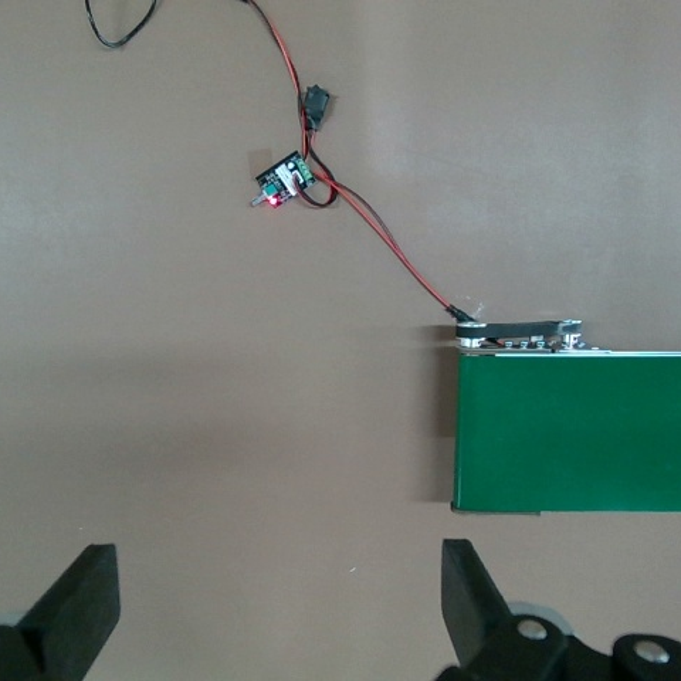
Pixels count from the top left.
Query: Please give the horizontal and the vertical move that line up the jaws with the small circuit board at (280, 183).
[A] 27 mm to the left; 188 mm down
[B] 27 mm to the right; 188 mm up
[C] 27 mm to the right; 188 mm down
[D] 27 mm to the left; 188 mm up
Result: [D]
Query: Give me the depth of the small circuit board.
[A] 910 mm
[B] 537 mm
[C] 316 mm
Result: [B]
